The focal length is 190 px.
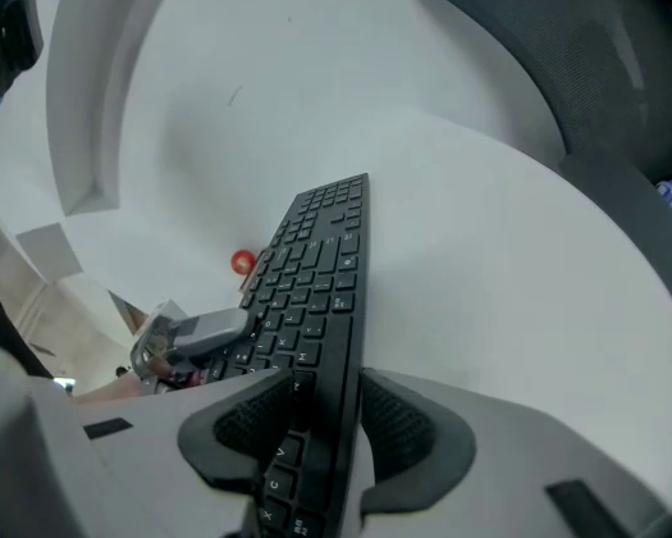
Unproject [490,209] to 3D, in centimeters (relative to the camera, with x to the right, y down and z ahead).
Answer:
(12.2, -4.7, 12.8)

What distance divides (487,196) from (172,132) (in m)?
0.621

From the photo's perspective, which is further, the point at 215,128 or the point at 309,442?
the point at 215,128

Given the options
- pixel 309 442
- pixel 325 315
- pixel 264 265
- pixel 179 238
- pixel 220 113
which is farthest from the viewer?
pixel 179 238

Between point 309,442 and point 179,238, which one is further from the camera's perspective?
point 179,238

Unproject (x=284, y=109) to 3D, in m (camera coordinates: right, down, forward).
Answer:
(-0.097, -0.321, 0.317)

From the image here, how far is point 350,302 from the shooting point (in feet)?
0.419

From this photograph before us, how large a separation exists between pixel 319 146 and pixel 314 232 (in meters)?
0.293

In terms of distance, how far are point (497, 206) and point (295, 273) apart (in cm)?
16.9

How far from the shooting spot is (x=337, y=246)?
15.9cm

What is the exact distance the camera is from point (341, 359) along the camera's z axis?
110 millimetres

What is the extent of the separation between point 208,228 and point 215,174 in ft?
0.645

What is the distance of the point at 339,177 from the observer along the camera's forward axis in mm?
419

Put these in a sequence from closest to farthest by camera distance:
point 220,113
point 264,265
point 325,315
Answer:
point 325,315, point 264,265, point 220,113

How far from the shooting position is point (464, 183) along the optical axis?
16.3 centimetres

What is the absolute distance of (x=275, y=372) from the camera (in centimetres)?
9.6

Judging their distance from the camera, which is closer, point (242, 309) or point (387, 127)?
point (242, 309)

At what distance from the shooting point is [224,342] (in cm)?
12.5

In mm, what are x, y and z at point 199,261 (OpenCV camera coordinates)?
(-535, -30, 654)

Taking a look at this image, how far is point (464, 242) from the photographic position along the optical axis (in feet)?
0.437

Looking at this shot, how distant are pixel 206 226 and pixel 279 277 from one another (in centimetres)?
54.0

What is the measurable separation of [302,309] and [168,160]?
0.584 m

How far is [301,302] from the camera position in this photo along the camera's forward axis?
0.137 metres
